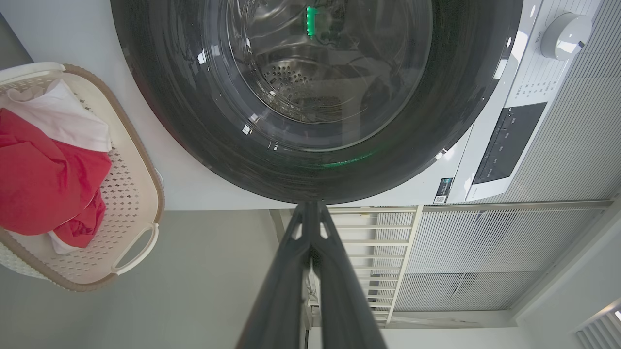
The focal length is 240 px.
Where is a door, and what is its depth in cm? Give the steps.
Location: (194, 120)
Endpoints: (147, 102), (486, 102)
Size in the image = 486 − 147 = 339 px
Real size ≈ 46.6 cm
Distance = focal length × real size / size in the image = 240 × 46.6 / 339 = 33.0 cm
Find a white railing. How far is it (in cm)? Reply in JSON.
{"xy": [388, 252], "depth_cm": 178.1}
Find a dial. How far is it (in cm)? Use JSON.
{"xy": [564, 34], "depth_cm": 26.8}
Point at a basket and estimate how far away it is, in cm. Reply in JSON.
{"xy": [140, 194], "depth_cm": 45.0}
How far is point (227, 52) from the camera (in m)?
0.352
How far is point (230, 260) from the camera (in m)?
1.052
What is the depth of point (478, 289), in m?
2.162
